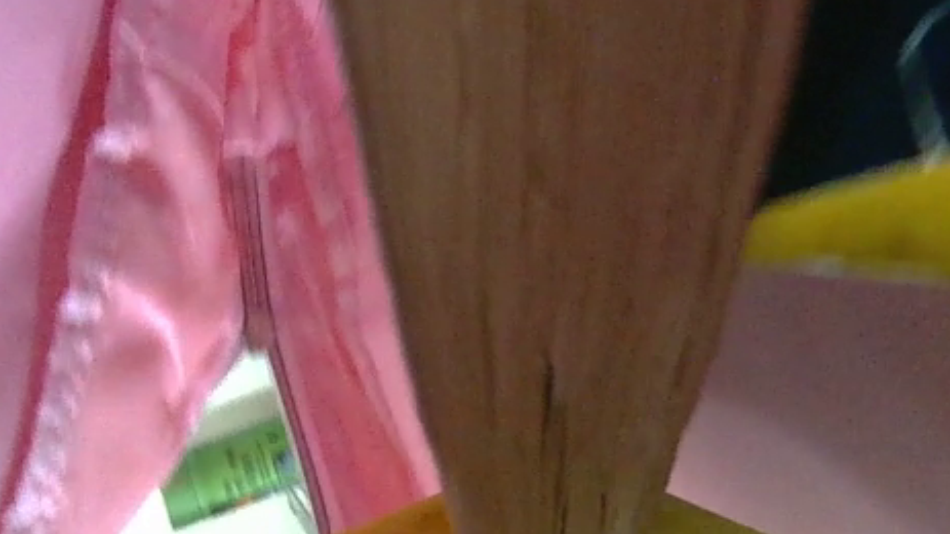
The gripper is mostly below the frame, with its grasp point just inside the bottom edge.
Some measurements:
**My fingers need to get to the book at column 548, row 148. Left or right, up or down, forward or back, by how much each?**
left 0.1 centimeters, up 5.2 centimeters, back 1.6 centimeters

